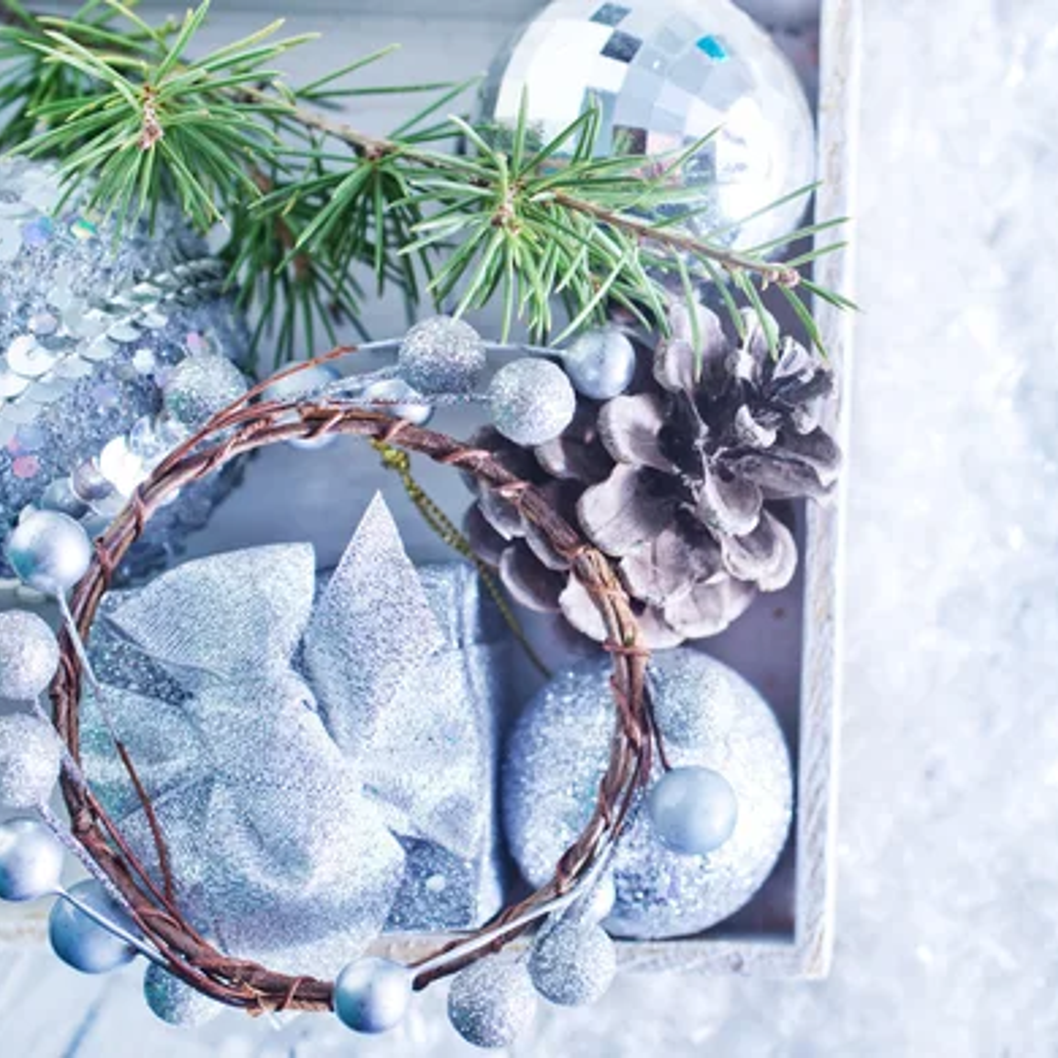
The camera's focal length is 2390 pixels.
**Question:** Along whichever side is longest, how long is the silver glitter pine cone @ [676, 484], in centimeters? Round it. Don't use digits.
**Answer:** Eight centimetres

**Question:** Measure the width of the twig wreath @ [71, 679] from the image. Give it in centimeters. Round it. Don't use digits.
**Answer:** Eleven centimetres

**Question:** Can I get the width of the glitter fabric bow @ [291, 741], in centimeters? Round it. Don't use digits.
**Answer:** Eight centimetres

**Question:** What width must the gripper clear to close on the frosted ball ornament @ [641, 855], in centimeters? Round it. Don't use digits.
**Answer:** Six centimetres

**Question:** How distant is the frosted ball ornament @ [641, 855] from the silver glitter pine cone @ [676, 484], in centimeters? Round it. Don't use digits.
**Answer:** Eight centimetres

